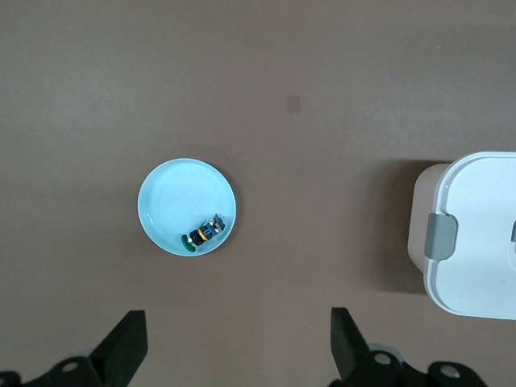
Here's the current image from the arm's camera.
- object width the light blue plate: 18.6 centimetres.
